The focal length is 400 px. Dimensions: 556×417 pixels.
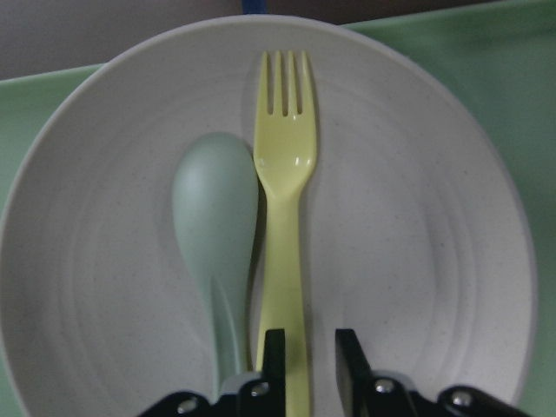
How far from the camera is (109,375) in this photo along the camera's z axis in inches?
6.92

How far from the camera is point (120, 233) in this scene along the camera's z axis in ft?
0.578

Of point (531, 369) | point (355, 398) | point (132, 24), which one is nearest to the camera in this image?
point (355, 398)

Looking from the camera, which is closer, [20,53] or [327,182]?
[327,182]

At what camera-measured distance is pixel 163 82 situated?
0.166m

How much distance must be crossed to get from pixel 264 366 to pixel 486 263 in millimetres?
90

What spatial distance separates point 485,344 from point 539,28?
13.0 cm

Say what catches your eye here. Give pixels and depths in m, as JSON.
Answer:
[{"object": "pale-yellow fork", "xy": [285, 217], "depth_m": 0.165}, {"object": "grey-green spoon", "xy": [215, 208], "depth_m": 0.161}, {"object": "off-white plate", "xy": [416, 261], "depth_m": 0.164}]

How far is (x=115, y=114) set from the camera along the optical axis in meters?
0.167

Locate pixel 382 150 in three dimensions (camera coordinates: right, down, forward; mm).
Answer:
(42, -24, 165)

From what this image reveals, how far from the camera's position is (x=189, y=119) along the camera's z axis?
172 mm

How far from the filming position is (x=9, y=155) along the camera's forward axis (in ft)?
0.620

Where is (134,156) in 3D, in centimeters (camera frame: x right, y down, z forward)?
(-6.2, -2.3, 17.4)

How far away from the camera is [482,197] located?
148 millimetres

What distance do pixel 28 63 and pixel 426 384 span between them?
22.8cm

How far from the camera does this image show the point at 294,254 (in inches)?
6.51

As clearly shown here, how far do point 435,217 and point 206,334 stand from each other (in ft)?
0.351

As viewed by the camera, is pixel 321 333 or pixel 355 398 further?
pixel 321 333
